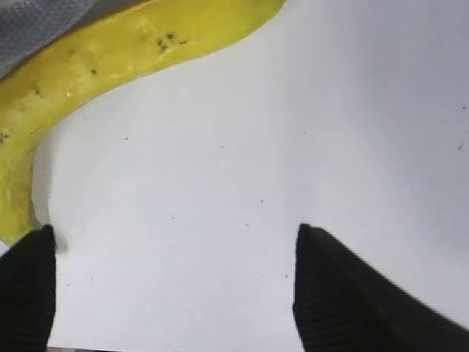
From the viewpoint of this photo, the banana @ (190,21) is 21.1 cm away.
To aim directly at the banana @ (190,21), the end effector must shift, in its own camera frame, up.
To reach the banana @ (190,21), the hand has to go right.
